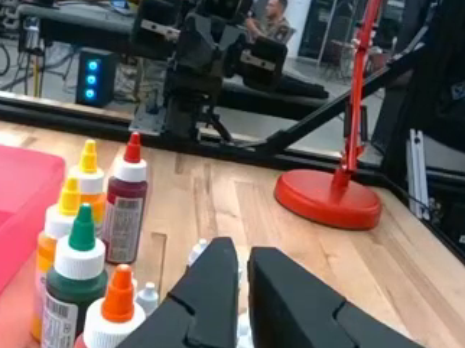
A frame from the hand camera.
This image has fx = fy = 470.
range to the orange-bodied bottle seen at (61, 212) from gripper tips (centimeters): 20.8
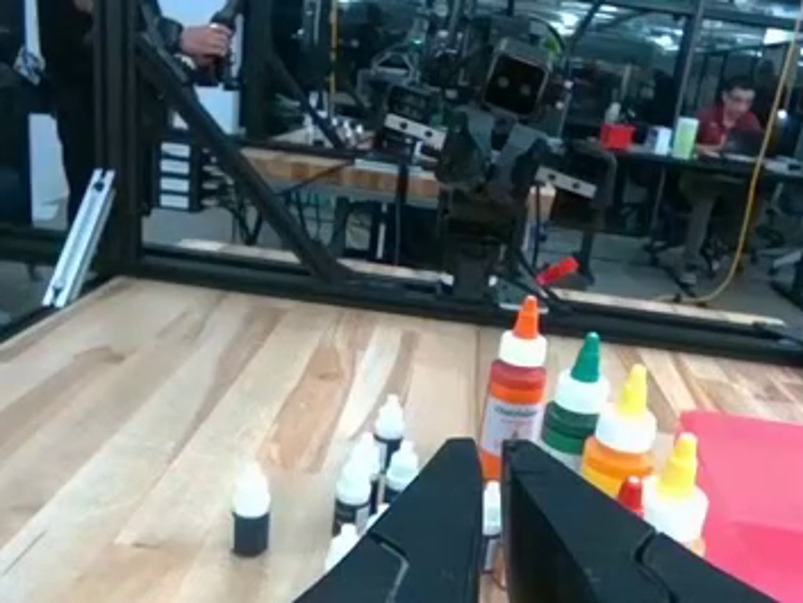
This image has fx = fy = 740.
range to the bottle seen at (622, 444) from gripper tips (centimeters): 25.5
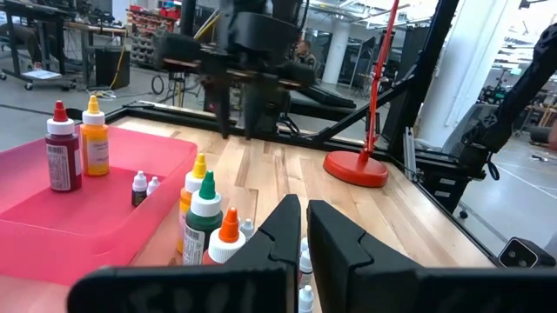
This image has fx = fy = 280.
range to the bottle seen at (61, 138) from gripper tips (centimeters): 39.6
